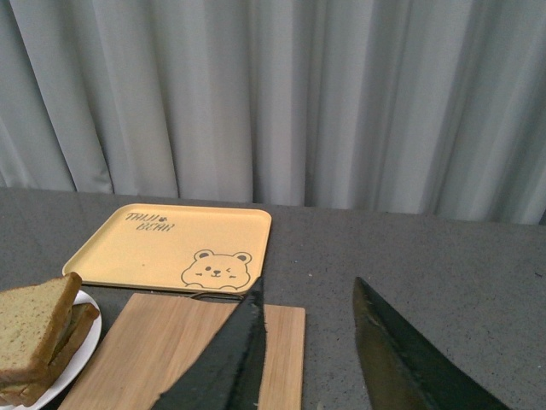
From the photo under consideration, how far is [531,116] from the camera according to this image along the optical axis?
586 mm

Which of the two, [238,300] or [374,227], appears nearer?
[238,300]

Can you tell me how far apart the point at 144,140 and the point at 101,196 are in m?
0.189

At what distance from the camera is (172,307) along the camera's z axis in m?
0.451

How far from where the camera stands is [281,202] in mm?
730

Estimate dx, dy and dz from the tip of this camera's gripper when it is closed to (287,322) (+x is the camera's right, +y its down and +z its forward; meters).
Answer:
(0.009, 0.120, 0.328)

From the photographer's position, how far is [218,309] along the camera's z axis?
0.444 metres

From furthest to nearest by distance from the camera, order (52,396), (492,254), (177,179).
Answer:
(177,179) → (492,254) → (52,396)

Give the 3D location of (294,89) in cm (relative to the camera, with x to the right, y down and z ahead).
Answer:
(3.8, -21.4, 60.5)

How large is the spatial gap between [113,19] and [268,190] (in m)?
0.411

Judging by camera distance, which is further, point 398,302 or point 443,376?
point 398,302

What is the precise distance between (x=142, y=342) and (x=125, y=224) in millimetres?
312

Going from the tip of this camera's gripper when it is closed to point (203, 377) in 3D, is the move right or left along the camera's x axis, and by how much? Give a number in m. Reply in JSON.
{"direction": "left", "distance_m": 0.021}

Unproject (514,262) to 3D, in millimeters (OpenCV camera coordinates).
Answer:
(397, 88, 554)

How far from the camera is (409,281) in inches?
20.25

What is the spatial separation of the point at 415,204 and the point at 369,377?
2.163 feet

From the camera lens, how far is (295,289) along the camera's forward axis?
502mm

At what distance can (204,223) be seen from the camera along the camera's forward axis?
658 mm

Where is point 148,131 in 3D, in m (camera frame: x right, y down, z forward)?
(-0.243, -0.150, 0.660)

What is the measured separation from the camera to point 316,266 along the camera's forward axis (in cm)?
54.5

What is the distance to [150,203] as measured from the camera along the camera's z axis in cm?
72.2

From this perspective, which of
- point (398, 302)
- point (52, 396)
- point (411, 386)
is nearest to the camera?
point (411, 386)

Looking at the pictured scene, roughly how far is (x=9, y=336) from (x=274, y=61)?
53.2 cm

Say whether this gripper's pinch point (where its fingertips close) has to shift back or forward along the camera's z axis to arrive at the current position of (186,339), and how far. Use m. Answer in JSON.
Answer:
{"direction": "back", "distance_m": 0.027}

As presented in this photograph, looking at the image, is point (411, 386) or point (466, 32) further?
point (466, 32)

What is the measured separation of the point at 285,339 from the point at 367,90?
44.1cm

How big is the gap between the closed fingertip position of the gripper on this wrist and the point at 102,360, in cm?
37.9
